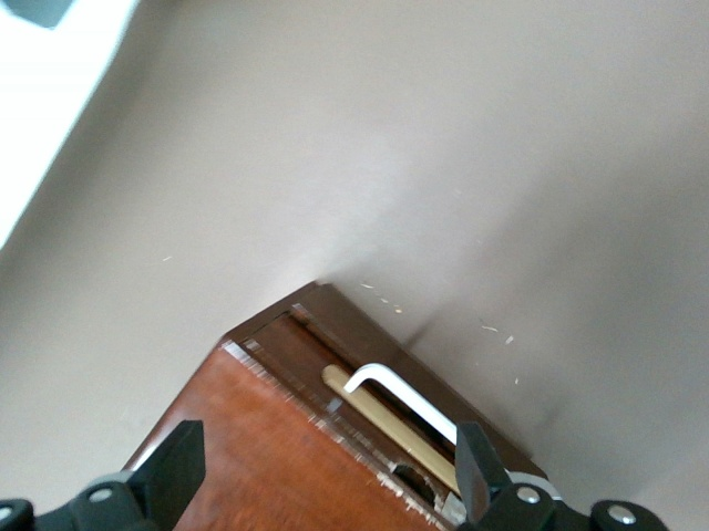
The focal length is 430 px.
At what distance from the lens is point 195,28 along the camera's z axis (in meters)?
0.474

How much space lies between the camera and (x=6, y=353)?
1.964ft

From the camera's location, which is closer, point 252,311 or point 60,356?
point 252,311

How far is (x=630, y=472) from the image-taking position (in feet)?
1.500

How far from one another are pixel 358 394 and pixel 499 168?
0.872ft

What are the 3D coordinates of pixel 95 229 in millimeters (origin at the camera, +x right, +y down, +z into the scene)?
(-332, -52, 539)

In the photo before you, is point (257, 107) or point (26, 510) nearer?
point (26, 510)

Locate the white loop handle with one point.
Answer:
(404, 396)

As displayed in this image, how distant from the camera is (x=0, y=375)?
60.6 centimetres

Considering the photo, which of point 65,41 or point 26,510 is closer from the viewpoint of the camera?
point 26,510

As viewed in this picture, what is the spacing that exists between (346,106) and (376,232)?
5.42 inches

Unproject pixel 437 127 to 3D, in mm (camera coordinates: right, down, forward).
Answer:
(81, -147, 440)

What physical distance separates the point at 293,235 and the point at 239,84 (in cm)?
17.6

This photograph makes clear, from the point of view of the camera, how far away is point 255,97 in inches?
18.61

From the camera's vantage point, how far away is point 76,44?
0.487 metres

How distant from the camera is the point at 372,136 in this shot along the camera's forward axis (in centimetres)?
45.4

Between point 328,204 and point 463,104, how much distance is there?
0.570 feet

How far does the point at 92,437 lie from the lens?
59.3 cm
